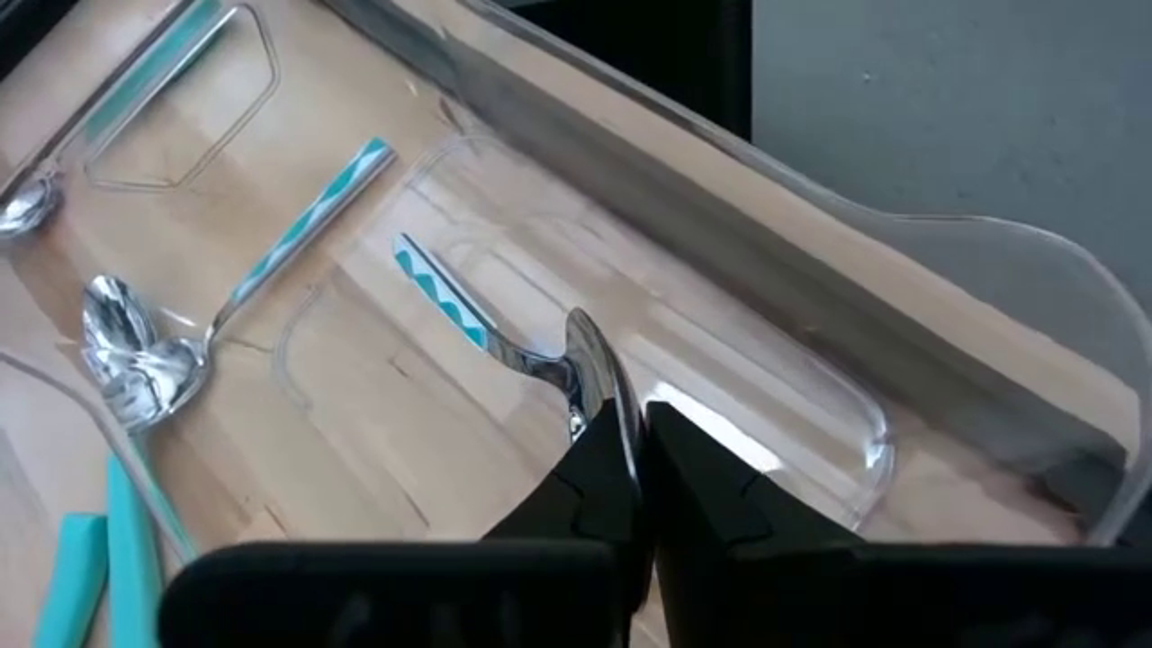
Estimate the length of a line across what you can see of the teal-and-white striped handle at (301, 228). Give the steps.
Actual span: about 10.5 cm
Opposite edges: (230, 300), (386, 144)
Apparent span = sqrt((386 - 230)^2 + (300 - 144)^2) = 221 px
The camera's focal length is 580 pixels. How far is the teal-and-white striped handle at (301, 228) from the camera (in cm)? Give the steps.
Depth = focal length * actual span / apparent span = 580 * 10.5 / 221 = 27.6 cm
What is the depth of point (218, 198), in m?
0.30
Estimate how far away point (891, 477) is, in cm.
18.2
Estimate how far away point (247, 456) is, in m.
0.25
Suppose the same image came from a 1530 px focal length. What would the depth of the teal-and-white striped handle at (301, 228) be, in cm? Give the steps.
Depth = focal length * actual span / apparent span = 1530 * 10.5 / 221 = 72.7 cm
